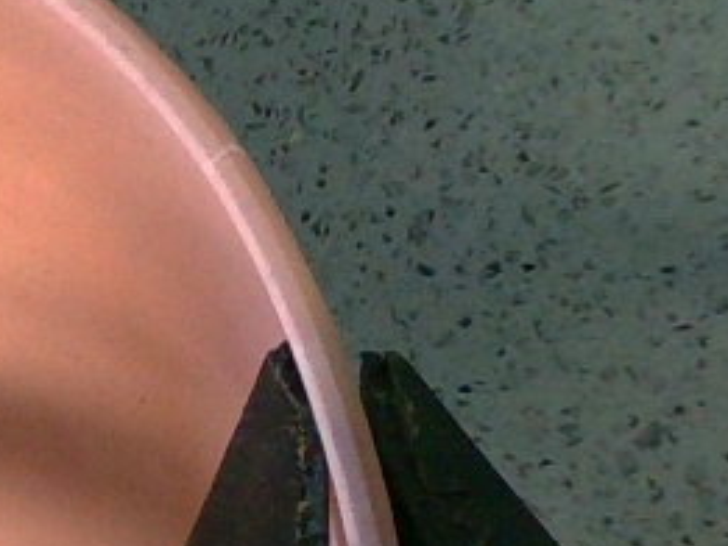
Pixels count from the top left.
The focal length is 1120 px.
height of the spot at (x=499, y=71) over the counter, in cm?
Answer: 0
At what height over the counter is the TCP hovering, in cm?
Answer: 9
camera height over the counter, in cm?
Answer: 19
